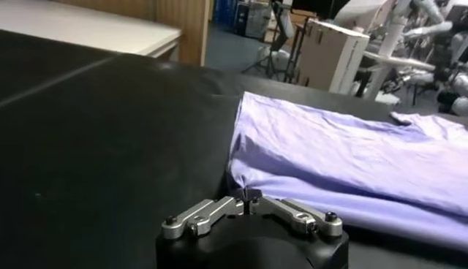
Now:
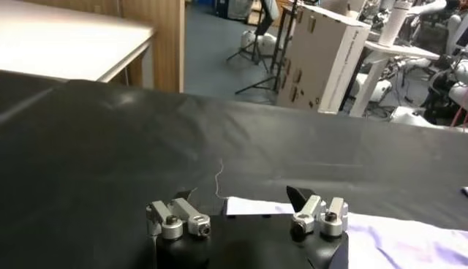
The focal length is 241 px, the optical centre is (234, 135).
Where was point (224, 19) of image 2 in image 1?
[242, 37]
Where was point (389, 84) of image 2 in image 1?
[398, 100]
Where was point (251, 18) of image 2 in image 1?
[267, 37]
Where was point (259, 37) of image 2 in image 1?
[273, 53]
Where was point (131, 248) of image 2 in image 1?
[174, 127]
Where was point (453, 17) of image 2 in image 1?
[455, 36]
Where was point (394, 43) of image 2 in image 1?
[393, 54]
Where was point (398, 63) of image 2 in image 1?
[404, 78]
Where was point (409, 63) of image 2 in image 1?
[414, 78]
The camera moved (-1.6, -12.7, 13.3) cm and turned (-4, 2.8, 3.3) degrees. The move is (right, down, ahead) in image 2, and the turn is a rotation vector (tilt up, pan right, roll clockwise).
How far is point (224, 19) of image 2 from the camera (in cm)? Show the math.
Same point in image 1: (242, 37)
Lens distortion: small
Corrected for the turn = (242, 37) rotated by (4, -2.8, -3.3) degrees = (224, 17)
Parallax in y = 17 − 19 = -2 px, too small to triangulate
Depth by eye ≈ 570.1 cm
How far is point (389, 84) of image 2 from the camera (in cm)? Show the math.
Same point in image 1: (398, 100)
Lens distortion: small
Corrected for the turn = (398, 100) rotated by (4, -2.8, -3.3) degrees = (381, 75)
Parallax in y = 75 − 84 = -9 px, too small to triangulate
Depth by eye ≈ 264.1 cm
